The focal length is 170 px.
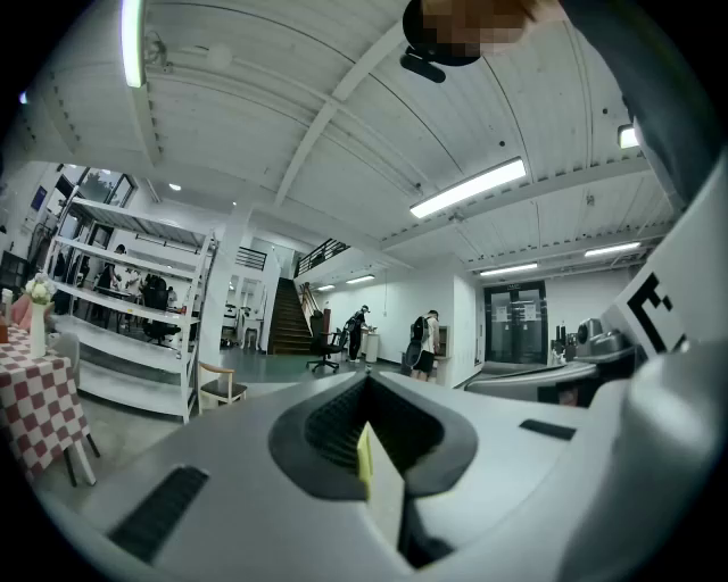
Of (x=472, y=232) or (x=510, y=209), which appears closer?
(x=510, y=209)

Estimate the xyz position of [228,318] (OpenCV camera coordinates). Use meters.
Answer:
(-4.529, 0.962, 4.771)

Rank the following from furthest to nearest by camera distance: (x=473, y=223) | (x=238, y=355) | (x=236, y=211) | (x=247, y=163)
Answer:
(x=238, y=355)
(x=473, y=223)
(x=236, y=211)
(x=247, y=163)

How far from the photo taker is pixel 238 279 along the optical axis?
17.735ft

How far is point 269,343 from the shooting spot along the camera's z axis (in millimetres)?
3396

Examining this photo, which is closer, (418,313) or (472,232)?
(472,232)

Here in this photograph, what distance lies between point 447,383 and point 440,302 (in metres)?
1.59

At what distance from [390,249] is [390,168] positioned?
1.60 m

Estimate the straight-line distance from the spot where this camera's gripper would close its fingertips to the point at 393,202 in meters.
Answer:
2.39

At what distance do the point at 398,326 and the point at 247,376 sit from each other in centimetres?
319.2

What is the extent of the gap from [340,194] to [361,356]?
3.89 meters

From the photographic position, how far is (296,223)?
7.747 feet

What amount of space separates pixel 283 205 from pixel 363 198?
1116 mm

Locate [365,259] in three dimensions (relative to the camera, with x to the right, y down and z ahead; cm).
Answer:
(3.1, -73.3, 407.6)

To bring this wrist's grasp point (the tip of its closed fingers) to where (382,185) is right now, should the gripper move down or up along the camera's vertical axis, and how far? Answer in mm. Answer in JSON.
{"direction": "up", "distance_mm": 1302}

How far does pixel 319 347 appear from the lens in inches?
116.93

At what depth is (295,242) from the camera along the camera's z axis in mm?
5899

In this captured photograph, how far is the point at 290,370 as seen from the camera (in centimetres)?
259.7

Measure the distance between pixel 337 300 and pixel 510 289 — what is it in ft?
18.34

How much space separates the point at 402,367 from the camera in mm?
3249

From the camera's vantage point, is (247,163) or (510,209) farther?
(510,209)

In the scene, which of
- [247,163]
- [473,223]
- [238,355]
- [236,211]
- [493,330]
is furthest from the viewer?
[493,330]

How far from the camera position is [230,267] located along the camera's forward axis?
5.588 feet

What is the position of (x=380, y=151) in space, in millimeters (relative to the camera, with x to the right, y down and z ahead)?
(156, -1349, 1394)

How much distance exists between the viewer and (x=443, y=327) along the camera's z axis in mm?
3089

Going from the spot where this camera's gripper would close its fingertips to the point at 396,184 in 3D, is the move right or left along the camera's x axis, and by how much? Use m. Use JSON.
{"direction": "right", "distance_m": 0.367}

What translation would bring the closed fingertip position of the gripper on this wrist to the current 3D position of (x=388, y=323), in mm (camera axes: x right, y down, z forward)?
(602, 796, 4149)
